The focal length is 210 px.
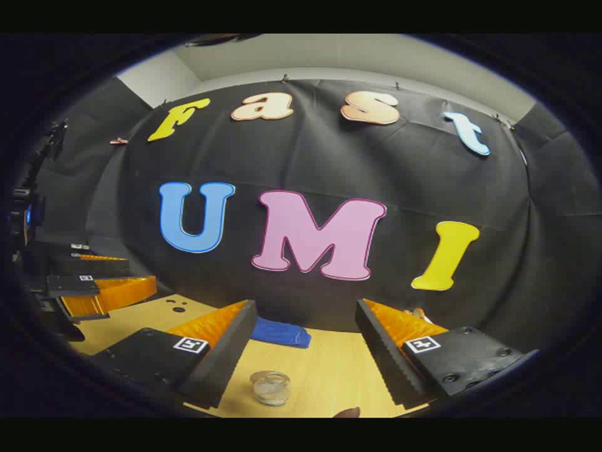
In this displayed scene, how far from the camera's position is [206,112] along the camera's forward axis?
75.6 cm

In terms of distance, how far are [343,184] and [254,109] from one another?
0.517 meters

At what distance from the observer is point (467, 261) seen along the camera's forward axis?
589mm

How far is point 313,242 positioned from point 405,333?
0.569m

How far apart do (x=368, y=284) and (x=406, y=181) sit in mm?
419

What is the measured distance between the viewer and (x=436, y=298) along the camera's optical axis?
61.3cm

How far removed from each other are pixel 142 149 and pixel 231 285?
0.824m

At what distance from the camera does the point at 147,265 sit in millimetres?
737

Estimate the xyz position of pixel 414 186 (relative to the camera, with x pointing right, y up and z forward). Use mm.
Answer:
(383, 162, 615)

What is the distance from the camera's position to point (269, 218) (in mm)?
672

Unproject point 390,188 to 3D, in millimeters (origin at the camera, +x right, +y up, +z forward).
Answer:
(293, 146, 629)

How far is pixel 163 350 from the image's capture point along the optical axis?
5.8 centimetres

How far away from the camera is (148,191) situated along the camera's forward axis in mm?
706

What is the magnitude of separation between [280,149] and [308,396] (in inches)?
35.02

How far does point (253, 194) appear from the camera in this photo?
69.4 centimetres

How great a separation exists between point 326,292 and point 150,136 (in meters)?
1.068

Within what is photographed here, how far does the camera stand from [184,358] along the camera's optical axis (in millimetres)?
56

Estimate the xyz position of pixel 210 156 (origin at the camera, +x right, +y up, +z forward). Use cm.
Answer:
(-35.3, 32.3, 72.2)
